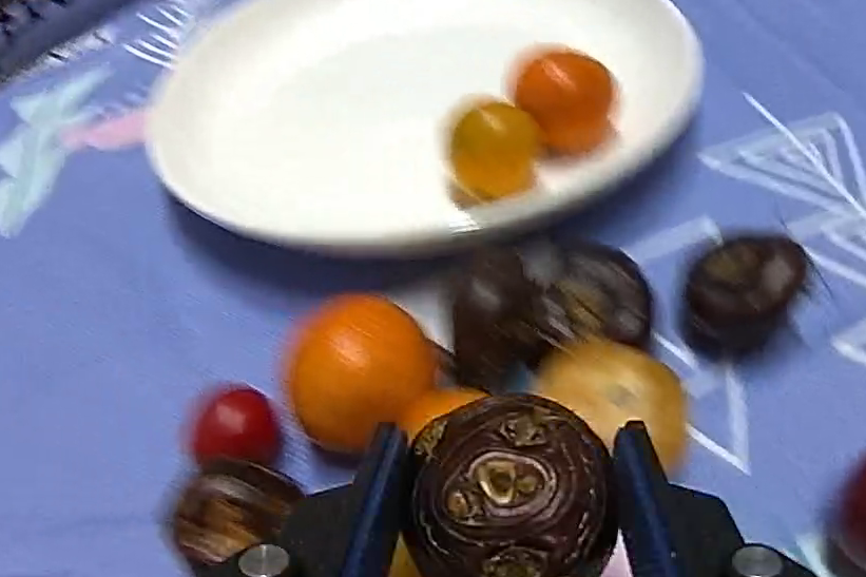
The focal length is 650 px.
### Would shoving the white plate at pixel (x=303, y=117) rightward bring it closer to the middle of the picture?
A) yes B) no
A)

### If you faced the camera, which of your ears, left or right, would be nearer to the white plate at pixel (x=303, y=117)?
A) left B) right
B)

